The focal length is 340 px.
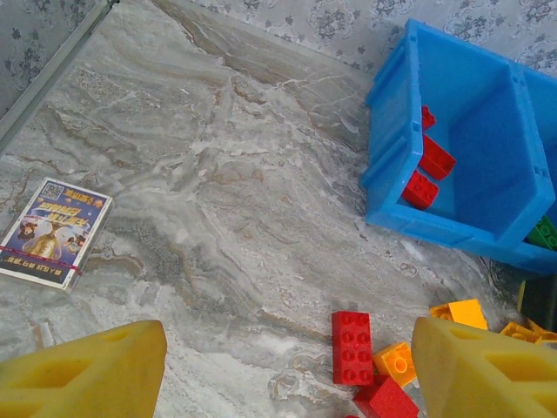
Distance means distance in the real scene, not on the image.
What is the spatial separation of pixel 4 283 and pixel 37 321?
0.04 metres

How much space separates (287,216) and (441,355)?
0.30 metres

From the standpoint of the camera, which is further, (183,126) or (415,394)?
(183,126)

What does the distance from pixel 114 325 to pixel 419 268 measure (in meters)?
0.32

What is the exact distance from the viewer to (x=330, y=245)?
37.4 cm

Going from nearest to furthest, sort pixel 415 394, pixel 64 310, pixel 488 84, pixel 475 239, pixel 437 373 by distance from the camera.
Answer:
pixel 437 373 < pixel 64 310 < pixel 415 394 < pixel 475 239 < pixel 488 84

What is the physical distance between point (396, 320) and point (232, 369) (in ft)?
0.58

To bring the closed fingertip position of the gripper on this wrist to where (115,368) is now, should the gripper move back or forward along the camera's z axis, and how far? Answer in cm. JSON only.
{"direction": "back", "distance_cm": 2.4}

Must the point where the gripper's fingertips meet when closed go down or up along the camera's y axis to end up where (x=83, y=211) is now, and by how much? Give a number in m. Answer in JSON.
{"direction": "up", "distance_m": 0.034}

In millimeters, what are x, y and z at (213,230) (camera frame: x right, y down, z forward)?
(-70, 21, 344)

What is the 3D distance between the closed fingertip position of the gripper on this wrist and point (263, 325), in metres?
0.24

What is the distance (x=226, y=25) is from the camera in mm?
477

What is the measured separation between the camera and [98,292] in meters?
0.29

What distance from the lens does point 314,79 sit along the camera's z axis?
0.48 m

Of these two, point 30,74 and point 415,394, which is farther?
point 30,74

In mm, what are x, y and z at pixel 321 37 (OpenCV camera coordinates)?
(58, -258, 508)

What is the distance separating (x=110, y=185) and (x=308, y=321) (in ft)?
0.77

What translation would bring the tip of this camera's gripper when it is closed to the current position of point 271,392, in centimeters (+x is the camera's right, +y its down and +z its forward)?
(-1.1, 12.5, 20.4)

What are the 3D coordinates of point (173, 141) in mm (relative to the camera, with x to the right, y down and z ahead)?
(-120, -75, 374)

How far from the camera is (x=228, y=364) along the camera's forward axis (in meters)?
0.30

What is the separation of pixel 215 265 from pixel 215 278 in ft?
0.04

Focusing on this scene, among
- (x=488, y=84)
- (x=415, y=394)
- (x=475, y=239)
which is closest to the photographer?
(x=415, y=394)

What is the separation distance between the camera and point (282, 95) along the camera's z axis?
44.9 cm

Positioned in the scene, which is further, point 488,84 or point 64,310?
point 488,84

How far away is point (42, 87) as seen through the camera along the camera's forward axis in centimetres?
38.5

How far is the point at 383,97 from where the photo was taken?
43.7cm

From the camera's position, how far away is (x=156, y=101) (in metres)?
0.39
